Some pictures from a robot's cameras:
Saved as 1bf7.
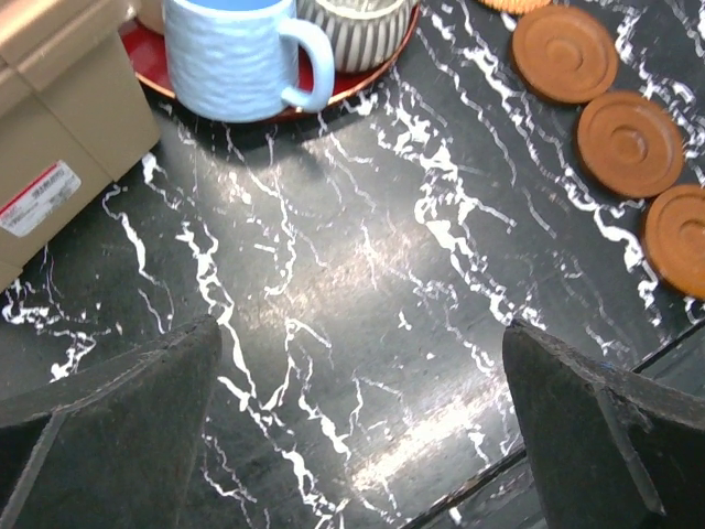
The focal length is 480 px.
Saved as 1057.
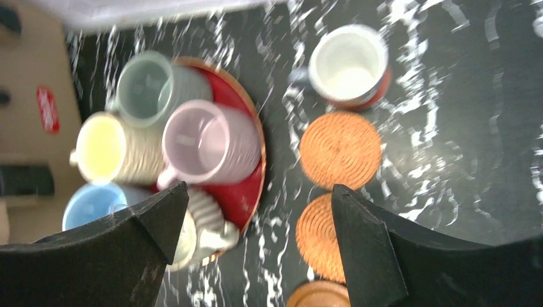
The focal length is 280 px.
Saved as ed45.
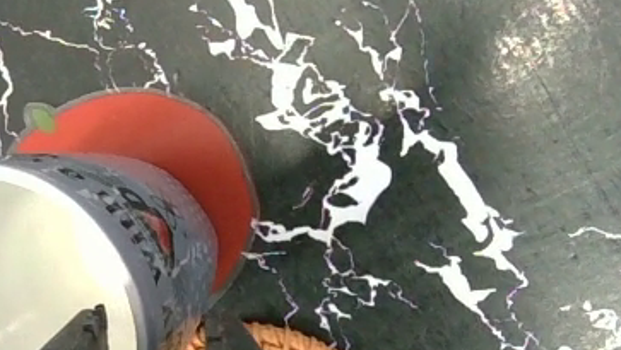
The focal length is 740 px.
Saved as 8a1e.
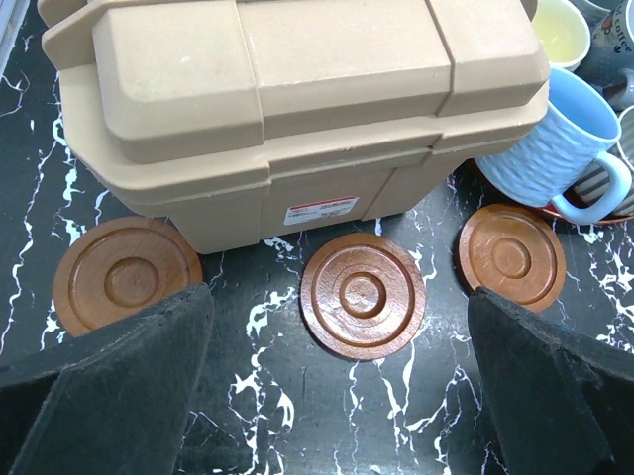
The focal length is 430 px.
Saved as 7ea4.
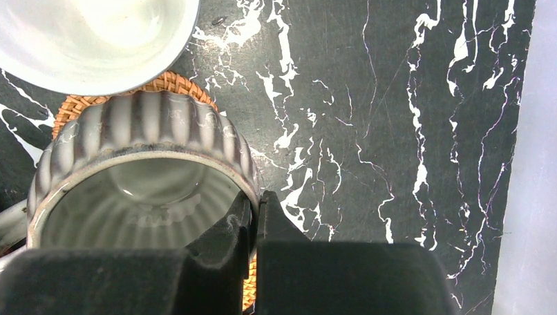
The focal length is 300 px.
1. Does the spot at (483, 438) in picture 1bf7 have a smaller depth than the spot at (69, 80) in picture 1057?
Yes.
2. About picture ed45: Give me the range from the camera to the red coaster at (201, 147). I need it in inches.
8.8 inches.
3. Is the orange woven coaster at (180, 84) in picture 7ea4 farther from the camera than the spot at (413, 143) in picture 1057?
No.
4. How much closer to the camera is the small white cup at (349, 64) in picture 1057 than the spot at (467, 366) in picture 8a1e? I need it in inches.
3.9 inches.
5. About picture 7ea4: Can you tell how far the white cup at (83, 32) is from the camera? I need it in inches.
5.8 inches.
